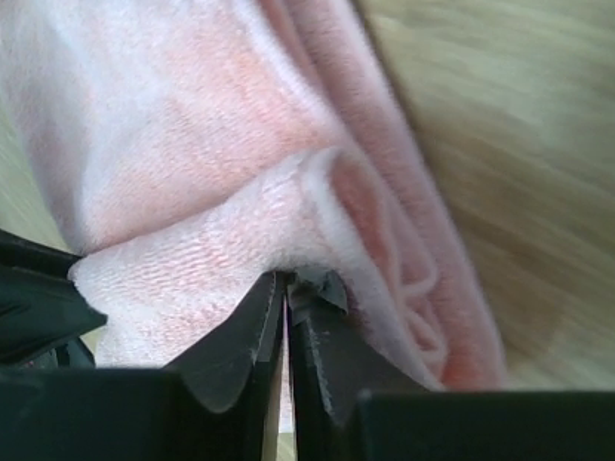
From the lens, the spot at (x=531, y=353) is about 5.2in away.
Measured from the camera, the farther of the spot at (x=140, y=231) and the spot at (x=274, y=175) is the spot at (x=140, y=231).
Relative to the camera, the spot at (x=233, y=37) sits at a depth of 5.9in.
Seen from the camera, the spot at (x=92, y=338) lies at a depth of 14.3in.
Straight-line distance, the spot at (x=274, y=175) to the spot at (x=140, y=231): 3.3in.
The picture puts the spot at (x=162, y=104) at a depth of 7.0in.
